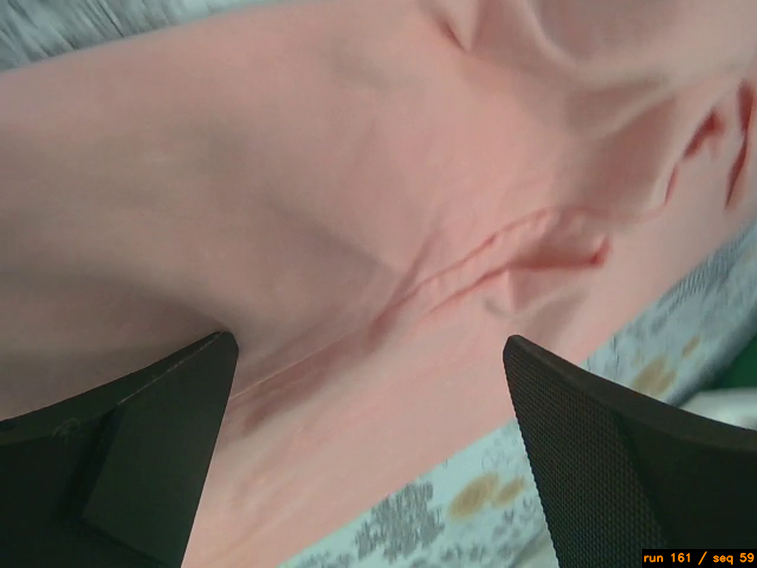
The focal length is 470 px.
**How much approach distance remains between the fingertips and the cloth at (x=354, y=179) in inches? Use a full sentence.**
Counting only the direction the gripper points, the cloth at (x=354, y=179) is ahead of the jaw tips by 1.5 inches.

